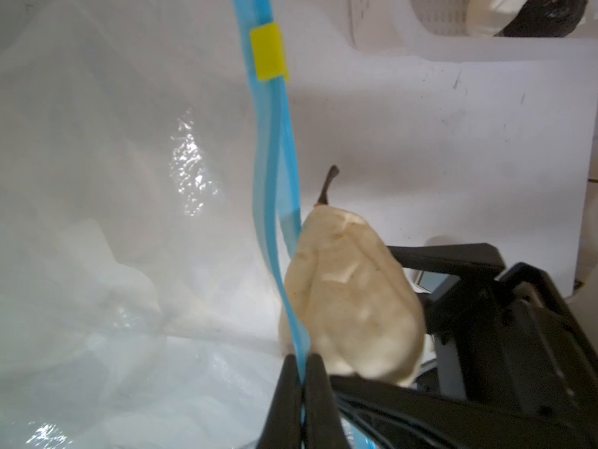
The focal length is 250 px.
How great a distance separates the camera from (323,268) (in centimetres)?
10.5

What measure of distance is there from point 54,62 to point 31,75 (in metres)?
0.02

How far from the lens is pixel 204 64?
206 millimetres

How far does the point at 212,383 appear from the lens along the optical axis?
257 millimetres

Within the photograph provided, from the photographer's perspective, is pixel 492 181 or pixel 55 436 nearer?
pixel 55 436

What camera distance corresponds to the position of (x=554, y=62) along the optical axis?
1.079 ft

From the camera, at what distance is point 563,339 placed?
0.10m

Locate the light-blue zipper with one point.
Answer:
[275, 155]

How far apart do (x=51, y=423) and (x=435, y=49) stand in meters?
0.40

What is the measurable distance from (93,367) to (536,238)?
573 millimetres

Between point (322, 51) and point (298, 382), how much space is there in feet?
0.82

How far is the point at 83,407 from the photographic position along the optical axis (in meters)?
0.22

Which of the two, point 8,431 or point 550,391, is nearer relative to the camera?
point 550,391

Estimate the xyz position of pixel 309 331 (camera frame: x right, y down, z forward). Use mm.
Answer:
(4, 38, 97)

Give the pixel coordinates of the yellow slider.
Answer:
(269, 53)

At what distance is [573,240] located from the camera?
16.25 inches

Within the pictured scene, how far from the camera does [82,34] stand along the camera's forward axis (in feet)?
0.59

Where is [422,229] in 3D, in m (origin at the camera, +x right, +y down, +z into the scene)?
(0.152, 0.006, 0.308)

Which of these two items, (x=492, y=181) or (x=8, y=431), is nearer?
(x=8, y=431)
